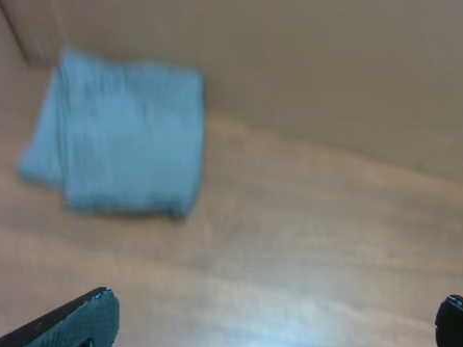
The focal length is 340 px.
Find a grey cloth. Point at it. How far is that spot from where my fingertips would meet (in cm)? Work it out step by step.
Where the fingertips would meet: at (276, 307), depth ≈ 9.5 cm
Grey cloth: at (113, 151), depth ≈ 55.7 cm
Forward = object depth - fingertip depth = 55.7 - 9.5 = 46.2 cm
Right of the fingertips ≈ -27.4 cm
Down from the fingertips ≈ -9.5 cm
Total distance = sqrt(forward^2 + right^2 + down^2) = sqrt(46.2^2 + (-27.4)^2 + (-9.5)^2) = 54.5 cm
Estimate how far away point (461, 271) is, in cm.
66.3
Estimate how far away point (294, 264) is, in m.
0.585
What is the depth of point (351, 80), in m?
0.648
